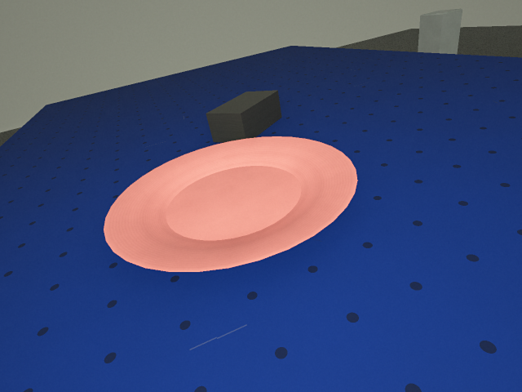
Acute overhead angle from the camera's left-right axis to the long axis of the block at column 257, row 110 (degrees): 60°
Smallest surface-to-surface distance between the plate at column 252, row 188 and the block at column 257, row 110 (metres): 0.028 meters
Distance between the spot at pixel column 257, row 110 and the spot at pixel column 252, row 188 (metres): 0.152 meters
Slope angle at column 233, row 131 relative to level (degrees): 90°
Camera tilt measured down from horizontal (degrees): 30°
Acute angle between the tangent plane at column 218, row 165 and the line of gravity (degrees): 69°
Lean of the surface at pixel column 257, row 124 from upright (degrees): 0°
